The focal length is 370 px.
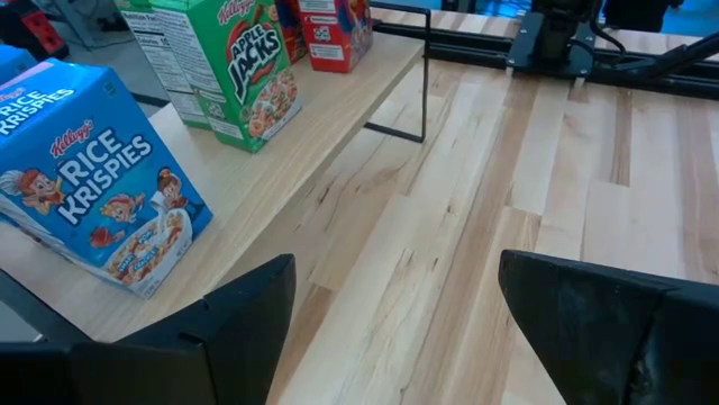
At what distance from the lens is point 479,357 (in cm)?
33.0

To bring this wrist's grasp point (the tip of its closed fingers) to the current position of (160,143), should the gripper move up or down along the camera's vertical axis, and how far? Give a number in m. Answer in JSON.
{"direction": "up", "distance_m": 0.055}

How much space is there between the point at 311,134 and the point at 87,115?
17.5 centimetres

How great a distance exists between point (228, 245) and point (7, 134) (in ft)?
0.42

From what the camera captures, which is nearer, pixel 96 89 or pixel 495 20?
pixel 96 89

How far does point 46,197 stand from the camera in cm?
16.3

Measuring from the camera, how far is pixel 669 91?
0.55 metres

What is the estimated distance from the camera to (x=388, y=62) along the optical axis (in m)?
0.39

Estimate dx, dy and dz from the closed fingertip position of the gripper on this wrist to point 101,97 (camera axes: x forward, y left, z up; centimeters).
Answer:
(6.2, 13.4, 7.1)

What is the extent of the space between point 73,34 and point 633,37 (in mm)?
3690

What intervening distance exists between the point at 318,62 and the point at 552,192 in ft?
1.05

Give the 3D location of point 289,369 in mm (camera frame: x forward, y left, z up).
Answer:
(335, 68, -150)

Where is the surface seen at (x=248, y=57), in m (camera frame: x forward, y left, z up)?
(0.269, 0.085, 0.110)

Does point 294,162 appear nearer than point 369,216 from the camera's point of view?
Yes

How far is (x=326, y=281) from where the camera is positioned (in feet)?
1.29

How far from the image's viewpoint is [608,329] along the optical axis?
65mm

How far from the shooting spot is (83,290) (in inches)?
9.33

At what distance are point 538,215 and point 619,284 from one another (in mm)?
396

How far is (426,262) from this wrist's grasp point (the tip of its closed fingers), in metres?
0.30

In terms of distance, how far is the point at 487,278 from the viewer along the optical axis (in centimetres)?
38.1

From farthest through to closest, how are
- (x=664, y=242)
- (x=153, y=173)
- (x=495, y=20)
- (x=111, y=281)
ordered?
(x=495, y=20) > (x=664, y=242) > (x=111, y=281) > (x=153, y=173)

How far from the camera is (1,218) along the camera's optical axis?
0.706 feet

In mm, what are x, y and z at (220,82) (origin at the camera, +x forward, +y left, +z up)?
(258, 101, 88)

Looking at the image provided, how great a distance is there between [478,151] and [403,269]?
0.713 ft

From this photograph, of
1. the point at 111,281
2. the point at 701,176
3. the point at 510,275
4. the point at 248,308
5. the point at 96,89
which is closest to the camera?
the point at 248,308

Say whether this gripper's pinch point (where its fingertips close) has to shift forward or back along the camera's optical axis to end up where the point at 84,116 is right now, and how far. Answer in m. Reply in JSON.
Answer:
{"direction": "forward", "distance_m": 0.057}

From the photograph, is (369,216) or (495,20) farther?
(495,20)
